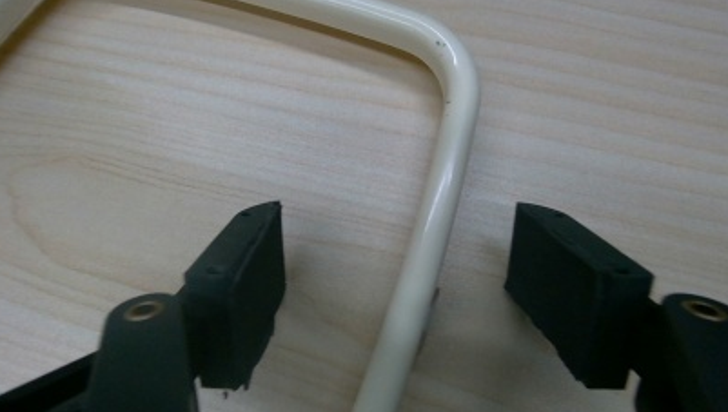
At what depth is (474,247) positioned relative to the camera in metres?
0.111

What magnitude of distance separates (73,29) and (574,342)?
6.97 inches

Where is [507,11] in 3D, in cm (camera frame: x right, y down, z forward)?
(5.1, -6.9, 13.9)

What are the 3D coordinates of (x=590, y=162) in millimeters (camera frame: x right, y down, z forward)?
(69, -13, 119)

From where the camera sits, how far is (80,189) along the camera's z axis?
11.6cm

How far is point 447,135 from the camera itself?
115 millimetres

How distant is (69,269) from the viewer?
0.108 metres

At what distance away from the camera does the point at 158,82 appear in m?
0.129

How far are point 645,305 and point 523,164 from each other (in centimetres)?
6.1

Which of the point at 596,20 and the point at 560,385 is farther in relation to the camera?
the point at 596,20

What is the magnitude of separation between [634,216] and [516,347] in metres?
0.053

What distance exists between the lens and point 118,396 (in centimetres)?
4.6

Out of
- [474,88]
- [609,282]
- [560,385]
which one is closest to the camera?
[609,282]

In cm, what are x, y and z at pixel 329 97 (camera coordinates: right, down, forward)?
(-1.1, -3.5, 12.7)

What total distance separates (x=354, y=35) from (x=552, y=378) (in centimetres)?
12.0

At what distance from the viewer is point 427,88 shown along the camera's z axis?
0.421 feet

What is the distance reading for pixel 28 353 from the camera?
10.1 cm

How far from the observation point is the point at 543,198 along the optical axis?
0.115m

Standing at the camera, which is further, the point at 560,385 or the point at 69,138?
the point at 69,138

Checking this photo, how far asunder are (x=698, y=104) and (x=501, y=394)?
11.2 centimetres

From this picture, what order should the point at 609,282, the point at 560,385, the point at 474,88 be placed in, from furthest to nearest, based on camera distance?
the point at 474,88, the point at 560,385, the point at 609,282

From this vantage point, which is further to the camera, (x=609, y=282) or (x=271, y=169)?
(x=271, y=169)

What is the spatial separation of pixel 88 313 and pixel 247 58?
90 mm
